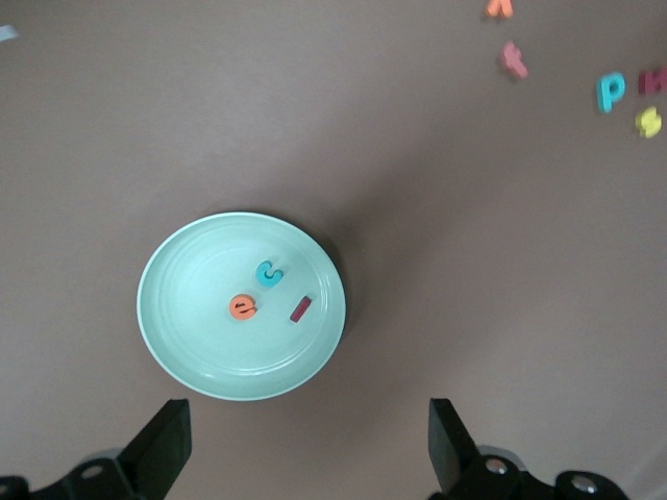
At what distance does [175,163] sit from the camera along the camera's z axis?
14.57 inches

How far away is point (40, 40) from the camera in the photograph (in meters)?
0.332

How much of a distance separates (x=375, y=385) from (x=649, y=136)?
0.396m

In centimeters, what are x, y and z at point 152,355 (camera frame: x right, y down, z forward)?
(-19.0, 10.5, 41.5)

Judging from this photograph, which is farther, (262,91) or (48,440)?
(48,440)

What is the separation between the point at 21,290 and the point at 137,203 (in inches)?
5.53

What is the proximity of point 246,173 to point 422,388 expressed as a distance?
307 millimetres

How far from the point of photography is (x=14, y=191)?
35.9 centimetres

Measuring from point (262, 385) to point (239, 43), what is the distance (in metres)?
0.330

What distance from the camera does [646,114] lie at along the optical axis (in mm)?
408

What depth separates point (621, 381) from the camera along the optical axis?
498 millimetres

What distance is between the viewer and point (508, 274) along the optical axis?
1.448 ft

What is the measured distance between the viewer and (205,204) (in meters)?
0.383

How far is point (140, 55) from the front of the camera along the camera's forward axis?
34.4 centimetres

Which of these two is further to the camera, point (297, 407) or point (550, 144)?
point (297, 407)

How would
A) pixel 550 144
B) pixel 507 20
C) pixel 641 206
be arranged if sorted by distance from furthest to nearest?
pixel 641 206
pixel 550 144
pixel 507 20

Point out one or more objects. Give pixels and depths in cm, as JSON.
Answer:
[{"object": "green plate", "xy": [189, 345], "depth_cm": 40.7}]

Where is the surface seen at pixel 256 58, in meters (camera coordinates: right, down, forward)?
(-0.071, -0.174, 0.356)
